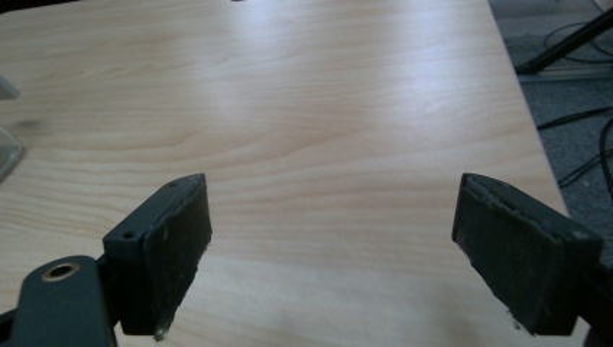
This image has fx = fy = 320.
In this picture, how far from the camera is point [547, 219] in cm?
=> Approximately 6.7 centimetres.
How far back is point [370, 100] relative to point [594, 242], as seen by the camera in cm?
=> Approximately 14.1 centimetres.
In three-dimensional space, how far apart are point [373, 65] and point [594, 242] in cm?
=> Approximately 18.9 centimetres.
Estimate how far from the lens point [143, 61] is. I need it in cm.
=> Approximately 31.2 centimetres.
